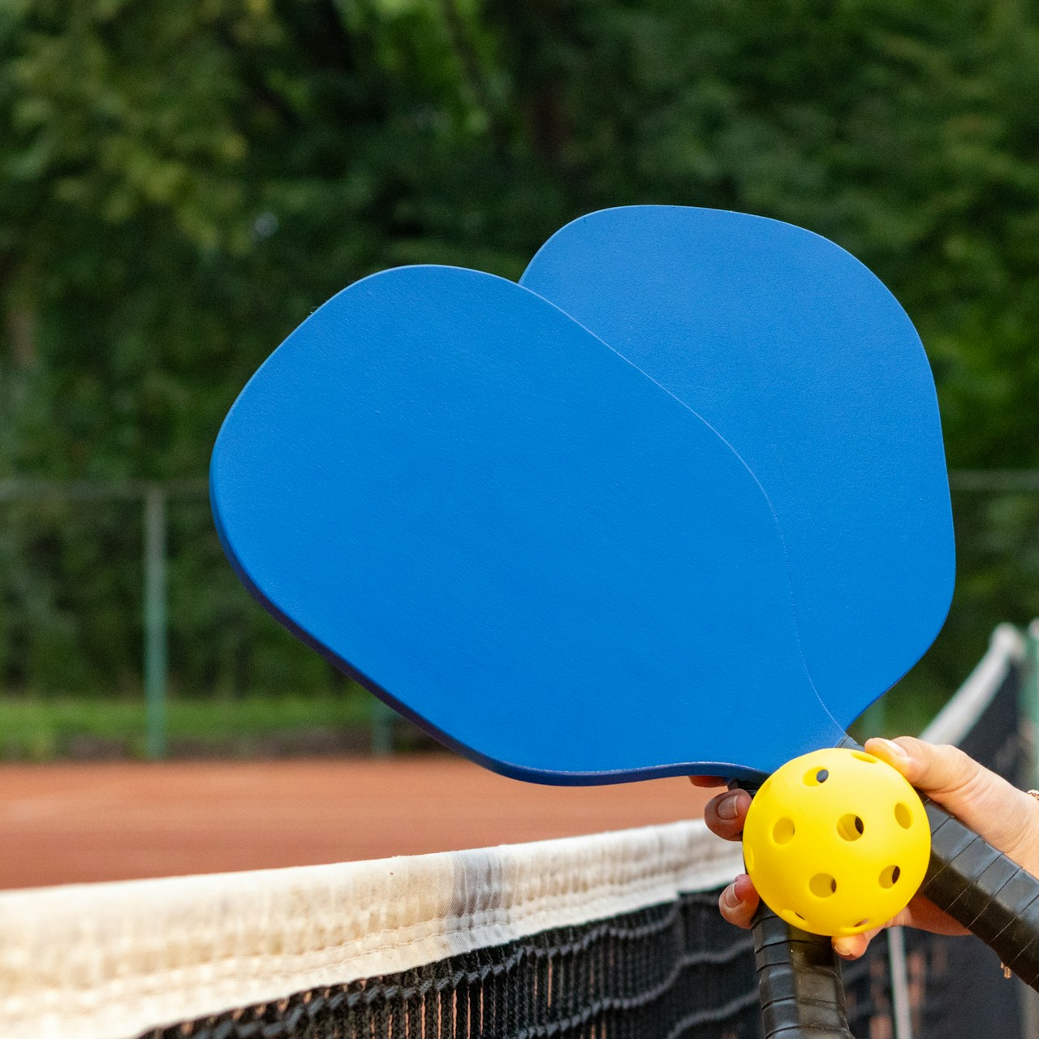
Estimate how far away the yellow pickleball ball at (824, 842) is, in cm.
195.7
